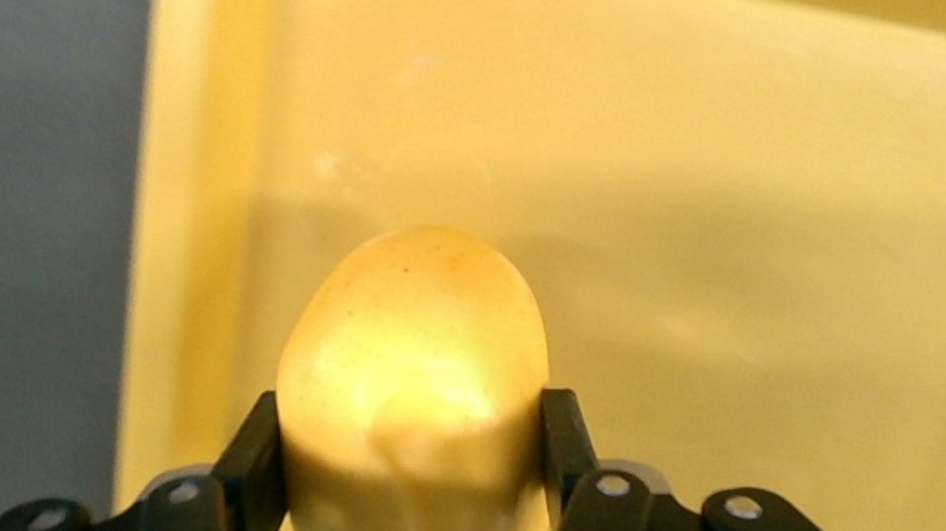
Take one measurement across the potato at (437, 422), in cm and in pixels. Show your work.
Real size ≈ 5.3 cm
Edge pixels: (281, 422), (539, 422)
Size in the image = 539 - 281 = 258 px
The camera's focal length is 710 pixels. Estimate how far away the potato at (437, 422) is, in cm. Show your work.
Depth = focal length × real size / size in the image = 710 × 5.3 / 258 = 14.6 cm
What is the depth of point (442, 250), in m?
0.155
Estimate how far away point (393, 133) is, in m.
0.216
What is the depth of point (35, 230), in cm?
22.4
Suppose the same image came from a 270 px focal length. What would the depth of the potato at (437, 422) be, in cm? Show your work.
Depth = focal length × real size / size in the image = 270 × 5.3 / 258 = 5.5 cm
